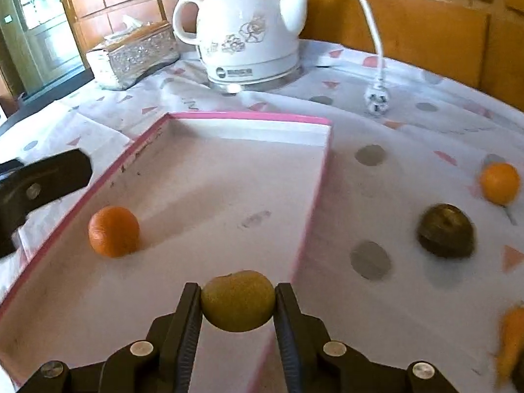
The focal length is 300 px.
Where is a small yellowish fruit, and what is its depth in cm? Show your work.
Position in the image: (239, 303)
Edge pixels: (203, 311), (275, 293)
Apparent span = sqrt((275 - 203)**2 + (311 - 293)**2) = 74 px
Physical span ~ 2.7 cm
Distance = focal length * physical span / apparent span = 300 * 2.7 / 74 = 10.9 cm
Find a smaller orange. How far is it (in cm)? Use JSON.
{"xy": [114, 228], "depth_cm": 20.0}
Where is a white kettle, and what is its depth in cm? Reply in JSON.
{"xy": [250, 29], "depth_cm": 33.8}
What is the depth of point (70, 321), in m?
0.181
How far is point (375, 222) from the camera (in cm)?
20.4
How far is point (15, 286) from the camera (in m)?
0.177
